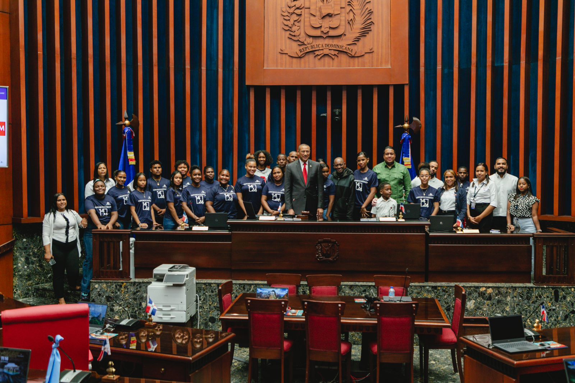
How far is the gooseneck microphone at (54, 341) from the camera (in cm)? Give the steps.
Edge pixels: (48, 335), (75, 368)
True size parallel to the image plane: about 21.5 cm
Apparent size = sqrt((75 - 48)^2 + (368 - 335)^2) = 43 px
Focal length: about 510 px
Depth = focal length * true size / apparent size = 510 * 21.5 / 43 = 255.0 cm
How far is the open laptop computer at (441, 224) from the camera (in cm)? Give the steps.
Edge pixels: (429, 222), (454, 222)
True size parallel to the image plane: about 28.0 cm
Apparent size = 454 - 429 = 25 px
Depth = focal length * true size / apparent size = 510 * 28.0 / 25 = 571.2 cm
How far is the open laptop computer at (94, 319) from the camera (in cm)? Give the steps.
Edge pixels: (90, 302), (90, 333)
True size parallel to the image plane: about 23.8 cm
Apparent size = 333 - 302 = 31 px
Depth = focal length * true size / apparent size = 510 * 23.8 / 31 = 391.5 cm
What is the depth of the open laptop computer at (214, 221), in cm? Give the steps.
Edge pixels: (204, 221), (227, 221)
True size parallel to the image plane: about 26.9 cm
Apparent size = 227 - 204 = 23 px
Depth = focal length * true size / apparent size = 510 * 26.9 / 23 = 596.5 cm
